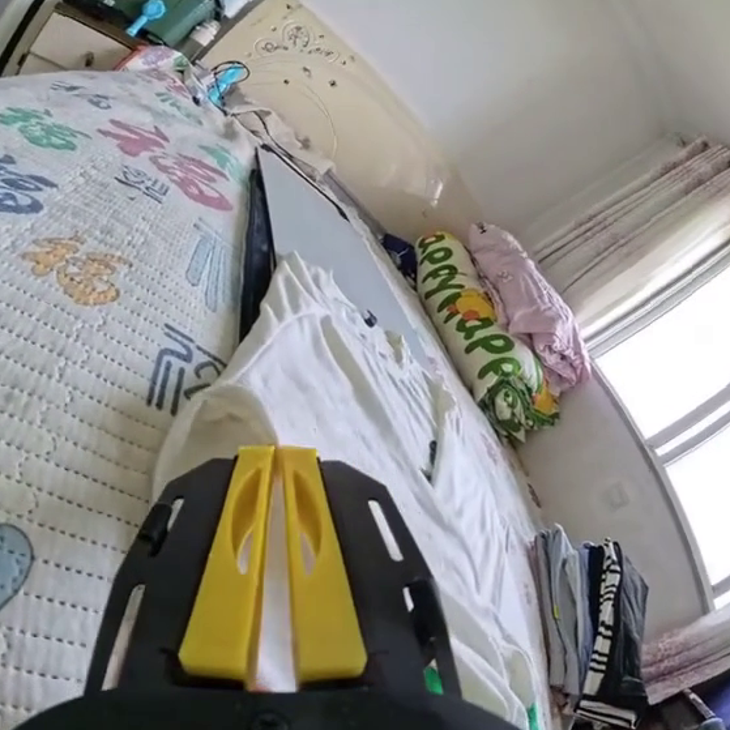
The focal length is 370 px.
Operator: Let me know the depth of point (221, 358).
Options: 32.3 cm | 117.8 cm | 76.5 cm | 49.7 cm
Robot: 32.3 cm
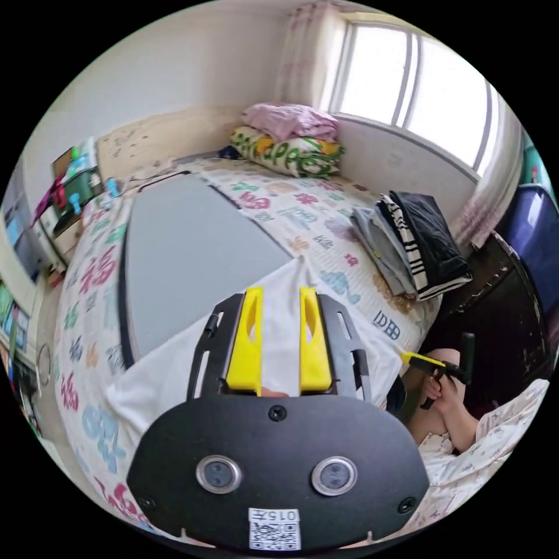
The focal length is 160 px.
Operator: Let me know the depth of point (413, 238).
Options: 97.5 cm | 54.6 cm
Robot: 54.6 cm
